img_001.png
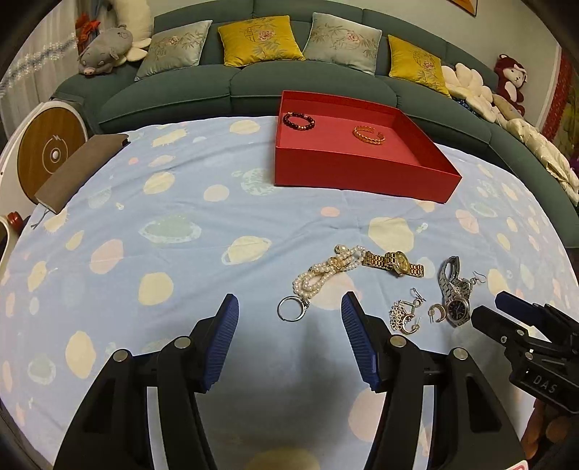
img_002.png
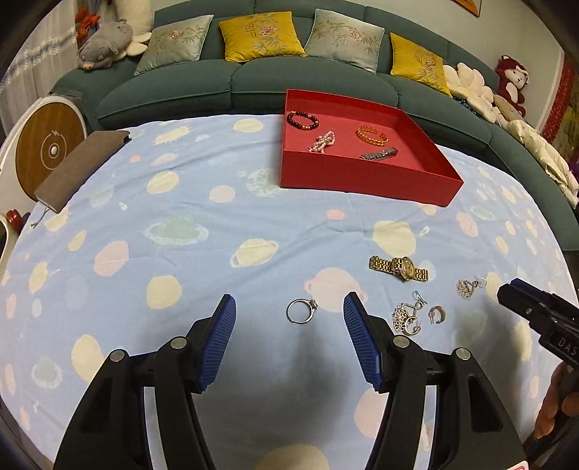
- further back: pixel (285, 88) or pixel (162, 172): pixel (285, 88)
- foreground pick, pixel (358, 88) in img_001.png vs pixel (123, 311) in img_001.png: pixel (123, 311) in img_001.png
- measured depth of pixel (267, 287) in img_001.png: 6.8 inches
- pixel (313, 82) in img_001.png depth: 28.4 inches
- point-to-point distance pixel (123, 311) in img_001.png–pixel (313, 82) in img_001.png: 36.6 inches
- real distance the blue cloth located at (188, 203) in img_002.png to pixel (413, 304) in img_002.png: 9.8 inches
